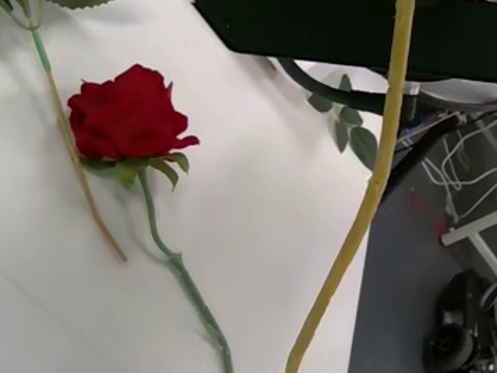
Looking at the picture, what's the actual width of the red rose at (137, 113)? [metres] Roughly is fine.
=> 0.07
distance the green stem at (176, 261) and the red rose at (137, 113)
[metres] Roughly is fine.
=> 0.11
